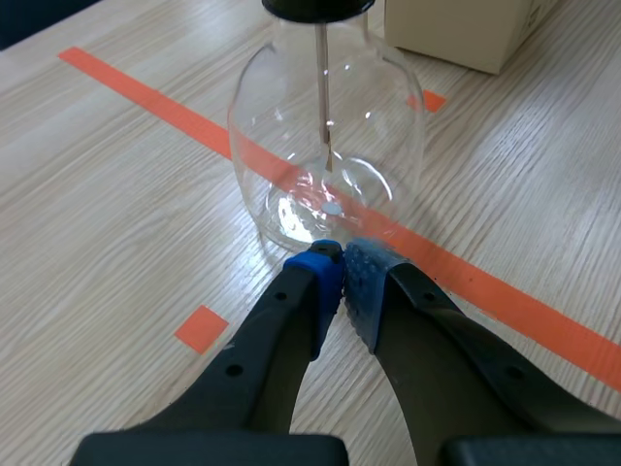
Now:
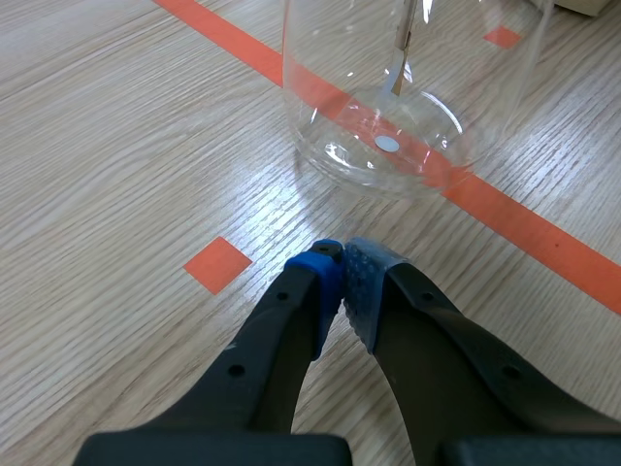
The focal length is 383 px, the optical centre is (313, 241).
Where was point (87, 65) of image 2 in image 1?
[79, 165]
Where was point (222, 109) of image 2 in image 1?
[195, 192]
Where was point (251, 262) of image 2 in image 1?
[228, 324]
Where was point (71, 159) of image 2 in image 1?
[74, 251]
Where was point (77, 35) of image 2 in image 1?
[68, 138]
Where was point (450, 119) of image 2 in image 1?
[380, 180]
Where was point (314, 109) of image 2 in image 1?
[269, 185]
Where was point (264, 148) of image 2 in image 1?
[232, 223]
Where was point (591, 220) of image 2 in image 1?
[498, 255]
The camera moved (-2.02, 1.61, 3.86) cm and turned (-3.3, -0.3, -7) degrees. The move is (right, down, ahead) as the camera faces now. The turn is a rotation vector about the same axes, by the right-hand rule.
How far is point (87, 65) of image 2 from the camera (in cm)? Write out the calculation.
Match in image 1: (79, 165)
Lens distortion: small
Corrected for the turn = (79, 165) rotated by (3.3, 0.3, 7) degrees = (91, 114)
Shift in y = 114 − 65 = 49 px
Pixels from centre = 114 − 241 = -127 px
Depth = (focal length × move down − pixels from centre × move ahead) / shift = (383 × 1.61 − (-127) × 3.86) / 49 = (616.63 − (-490.22)) / 49 = 1106.85 / 49 = 22.6 cm
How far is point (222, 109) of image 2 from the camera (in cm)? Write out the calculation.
Match in image 1: (195, 192)
Lens distortion: small
Corrected for the turn = (195, 192) rotated by (3.3, 0.3, 7) degrees = (204, 155)
Shift in y = 155 − 109 = 46 px
Pixels from centre = 155 − 241 = -86 px
Depth = (focal length × move down − pixels from centre × move ahead) / shift = (383 × 1.61 − (-86) × 3.86) / 46 = (616.63 − (-331.96)) / 46 = 948.59 / 46 = 20.6 cm
